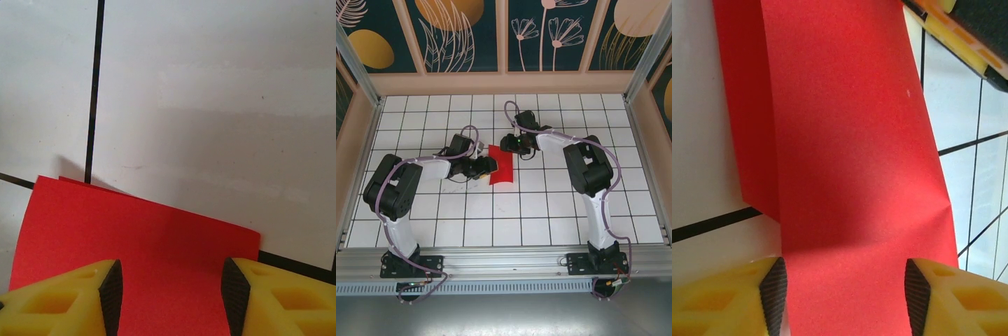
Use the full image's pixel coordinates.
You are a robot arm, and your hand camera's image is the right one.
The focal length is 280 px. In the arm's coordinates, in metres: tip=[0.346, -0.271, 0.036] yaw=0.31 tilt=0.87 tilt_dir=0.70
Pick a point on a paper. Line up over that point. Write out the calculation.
Paper: pixel (850, 141)
Going straight down, the gripper lands at: (807, 252)
Error right in the image ~ 0.025 m
Error up in the image ~ 0.042 m
Image right, in the arm's axes = (cos(yaw), sin(yaw)) = (cos(0.31), sin(0.31)) = (0.952, 0.305)
Image up, in the arm's axes = (-sin(yaw), cos(yaw)) = (-0.305, 0.952)
Move = error right * image right + error up * image up = 0.025 * (0.952, 0.305) + 0.042 * (-0.305, 0.952) = (0.011, 0.048) m
Goal = tip + move = (0.346, -0.271) + (0.011, 0.048) = (0.357, -0.223) m
Distance to move = sqrt(0.011**2 + 0.048**2) = 0.049 m
Lined up already (within 0.02 m)? 0.049 >= 0.02, so no
